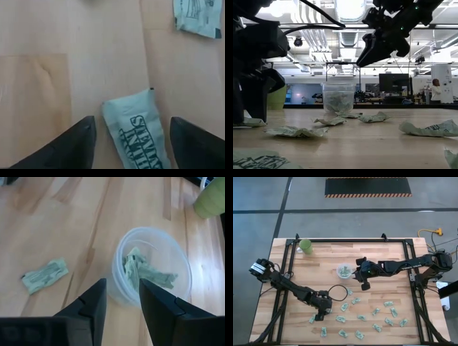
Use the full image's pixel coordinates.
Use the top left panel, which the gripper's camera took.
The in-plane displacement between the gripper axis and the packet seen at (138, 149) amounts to 0.002 metres to the right and 0.006 metres down.
